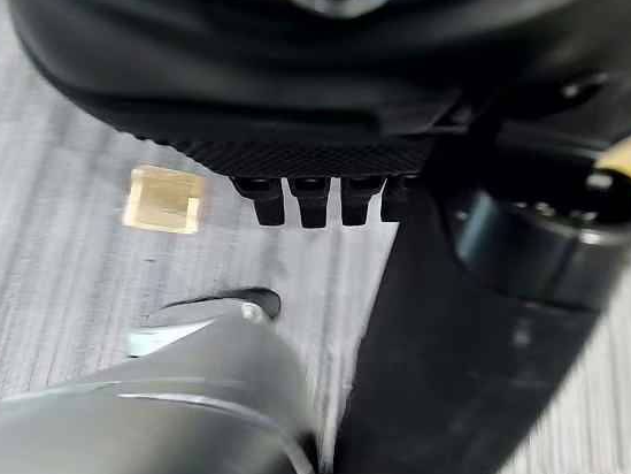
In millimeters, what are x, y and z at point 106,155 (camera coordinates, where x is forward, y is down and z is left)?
(643, -140, 365)

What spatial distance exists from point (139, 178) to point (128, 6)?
0.660 meters

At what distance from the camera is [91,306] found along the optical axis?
56.9 cm

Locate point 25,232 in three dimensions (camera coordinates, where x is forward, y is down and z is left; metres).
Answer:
(0.587, -0.005, 0.467)

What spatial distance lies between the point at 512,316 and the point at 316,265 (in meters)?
0.597

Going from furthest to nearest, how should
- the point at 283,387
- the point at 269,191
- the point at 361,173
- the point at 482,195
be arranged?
1. the point at 283,387
2. the point at 269,191
3. the point at 361,173
4. the point at 482,195

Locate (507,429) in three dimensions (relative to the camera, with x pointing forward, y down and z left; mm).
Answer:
(53, 31, -31)

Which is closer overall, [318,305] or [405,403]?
[405,403]

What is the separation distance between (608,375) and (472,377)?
87.1cm

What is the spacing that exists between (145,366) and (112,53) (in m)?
0.121

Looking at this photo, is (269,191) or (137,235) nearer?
(269,191)

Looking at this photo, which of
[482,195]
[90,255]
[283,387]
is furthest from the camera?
[90,255]

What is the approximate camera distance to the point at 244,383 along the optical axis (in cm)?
14.4

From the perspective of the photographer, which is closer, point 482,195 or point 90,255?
point 482,195

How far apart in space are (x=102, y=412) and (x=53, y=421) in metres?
0.012

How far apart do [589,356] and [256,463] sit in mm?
828

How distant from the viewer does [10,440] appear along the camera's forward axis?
0.275 ft

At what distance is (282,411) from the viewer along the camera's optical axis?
5.00 inches

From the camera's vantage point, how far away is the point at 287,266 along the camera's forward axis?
0.633 meters

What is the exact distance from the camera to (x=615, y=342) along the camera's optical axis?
0.683 metres

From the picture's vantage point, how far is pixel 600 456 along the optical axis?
606 mm

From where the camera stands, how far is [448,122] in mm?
56

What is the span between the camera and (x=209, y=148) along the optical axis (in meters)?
0.080
